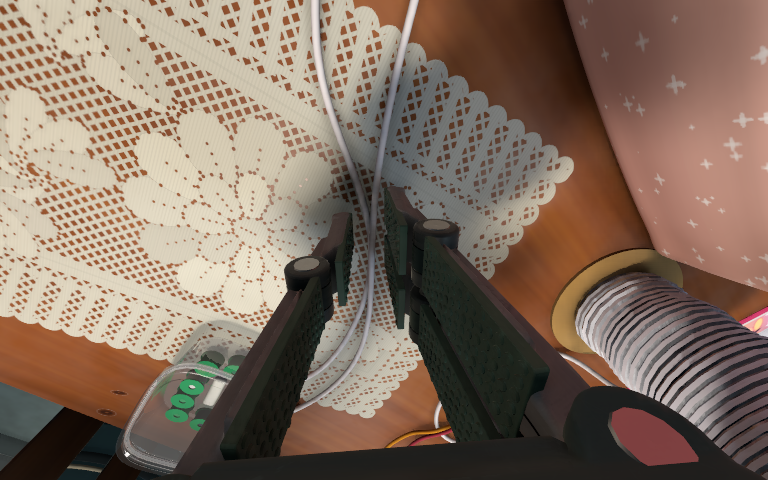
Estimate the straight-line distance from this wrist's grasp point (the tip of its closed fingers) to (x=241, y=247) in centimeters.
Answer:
10.8

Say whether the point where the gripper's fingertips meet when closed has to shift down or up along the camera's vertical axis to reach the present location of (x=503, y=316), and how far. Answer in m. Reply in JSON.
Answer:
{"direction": "down", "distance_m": 0.017}

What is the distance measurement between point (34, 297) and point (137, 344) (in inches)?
3.12

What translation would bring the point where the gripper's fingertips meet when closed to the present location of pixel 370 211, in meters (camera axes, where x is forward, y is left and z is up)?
(0.034, 0.001, 0.024)

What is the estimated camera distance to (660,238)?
0.707 ft

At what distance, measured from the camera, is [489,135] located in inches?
7.56

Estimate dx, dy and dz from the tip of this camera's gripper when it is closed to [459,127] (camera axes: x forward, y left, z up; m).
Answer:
(0.013, -0.060, 0.078)

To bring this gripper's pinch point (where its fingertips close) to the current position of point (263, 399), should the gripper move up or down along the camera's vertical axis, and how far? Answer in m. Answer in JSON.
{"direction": "down", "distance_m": 0.037}

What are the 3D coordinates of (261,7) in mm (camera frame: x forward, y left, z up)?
(155, 68, 129)

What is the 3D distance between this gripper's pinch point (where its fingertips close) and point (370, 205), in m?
0.042

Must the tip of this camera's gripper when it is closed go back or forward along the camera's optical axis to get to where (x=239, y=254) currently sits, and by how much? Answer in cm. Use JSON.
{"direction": "forward", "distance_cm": 4.2}

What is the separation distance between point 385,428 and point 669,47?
383 mm

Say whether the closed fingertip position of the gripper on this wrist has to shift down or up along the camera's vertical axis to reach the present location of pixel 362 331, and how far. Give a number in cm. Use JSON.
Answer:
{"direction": "down", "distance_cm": 8.3}

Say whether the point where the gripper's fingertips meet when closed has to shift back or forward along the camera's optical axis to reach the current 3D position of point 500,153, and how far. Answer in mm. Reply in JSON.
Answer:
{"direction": "forward", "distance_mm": 22}

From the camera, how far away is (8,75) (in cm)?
16.0

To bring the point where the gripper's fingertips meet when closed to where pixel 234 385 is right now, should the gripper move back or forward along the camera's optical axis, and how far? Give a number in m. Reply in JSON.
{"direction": "back", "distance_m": 0.098}

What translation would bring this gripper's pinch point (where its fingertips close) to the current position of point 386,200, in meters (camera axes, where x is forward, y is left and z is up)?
(0.002, -0.011, 0.027)

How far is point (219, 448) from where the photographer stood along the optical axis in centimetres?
6.2

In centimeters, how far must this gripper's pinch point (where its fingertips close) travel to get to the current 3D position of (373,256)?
4.1

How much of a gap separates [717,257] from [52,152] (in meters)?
0.426
